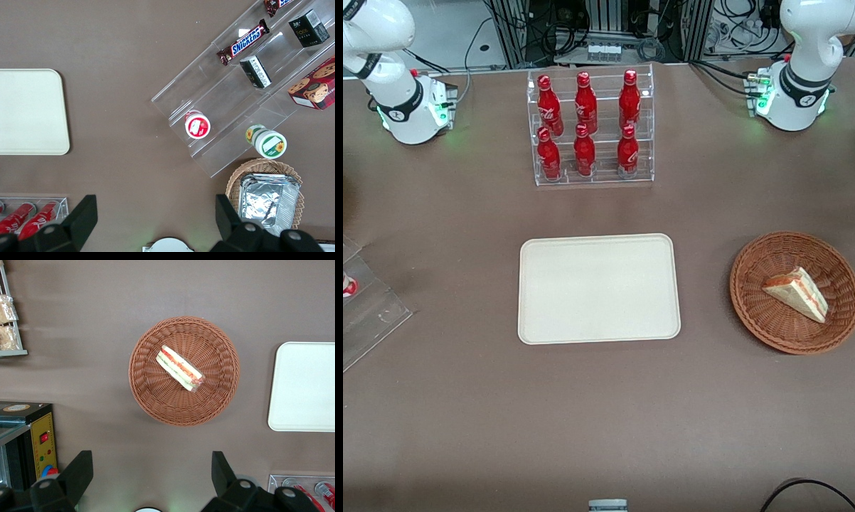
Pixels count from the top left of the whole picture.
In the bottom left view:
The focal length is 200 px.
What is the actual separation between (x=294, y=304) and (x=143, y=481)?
2.284 feet

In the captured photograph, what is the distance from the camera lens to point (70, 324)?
568mm

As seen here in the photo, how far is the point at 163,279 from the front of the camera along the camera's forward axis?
53.8 cm

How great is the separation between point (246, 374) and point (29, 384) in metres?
0.65

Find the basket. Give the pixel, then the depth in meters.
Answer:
(147, 396), 0.578 meters

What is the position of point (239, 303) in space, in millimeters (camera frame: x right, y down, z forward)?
(191, -230, 548)

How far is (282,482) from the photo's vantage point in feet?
2.18

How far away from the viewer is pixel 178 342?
21.97 inches

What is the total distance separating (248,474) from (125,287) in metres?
0.68

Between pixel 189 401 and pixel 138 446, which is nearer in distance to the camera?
pixel 189 401

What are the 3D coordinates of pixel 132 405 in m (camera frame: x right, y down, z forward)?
(-0.110, 0.050, 0.616)

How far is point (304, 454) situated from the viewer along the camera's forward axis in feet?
2.11

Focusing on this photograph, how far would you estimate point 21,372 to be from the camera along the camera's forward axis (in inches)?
23.65

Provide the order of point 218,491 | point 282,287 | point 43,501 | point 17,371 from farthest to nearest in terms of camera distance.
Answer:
point 17,371, point 282,287, point 218,491, point 43,501

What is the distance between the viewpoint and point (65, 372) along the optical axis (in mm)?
598

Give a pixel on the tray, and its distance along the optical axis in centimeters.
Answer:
(303, 386), 59.2 centimeters

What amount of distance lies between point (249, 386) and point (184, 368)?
0.23 m

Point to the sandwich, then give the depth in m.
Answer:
[179,368], 0.491 m

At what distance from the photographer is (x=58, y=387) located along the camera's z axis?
0.61 meters

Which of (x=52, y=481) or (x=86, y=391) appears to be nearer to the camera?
(x=52, y=481)
